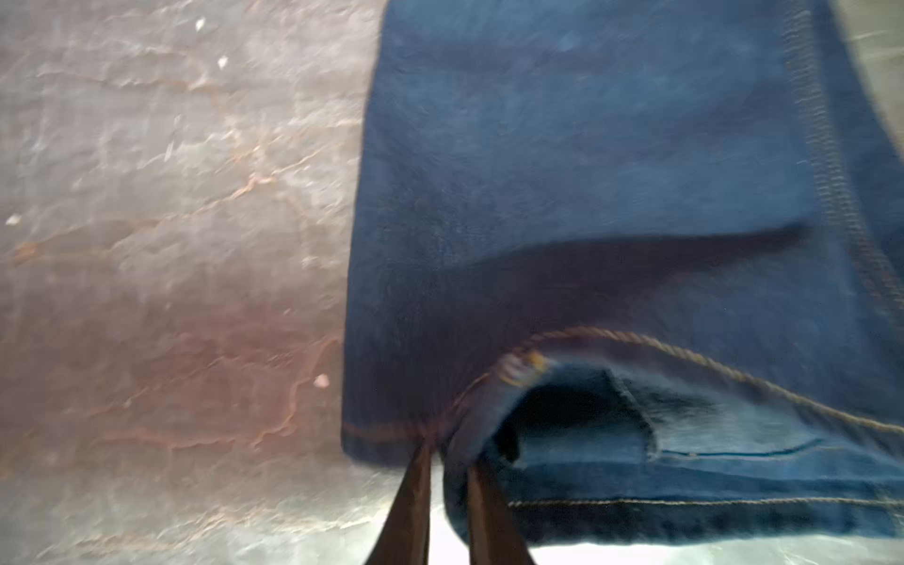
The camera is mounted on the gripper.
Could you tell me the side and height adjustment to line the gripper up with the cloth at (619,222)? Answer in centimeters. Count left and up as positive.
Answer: -8.0, 4.5
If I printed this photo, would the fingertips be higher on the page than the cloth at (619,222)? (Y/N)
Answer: N
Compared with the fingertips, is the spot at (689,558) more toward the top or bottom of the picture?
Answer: bottom
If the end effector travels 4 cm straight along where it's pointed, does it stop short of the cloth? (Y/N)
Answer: Y
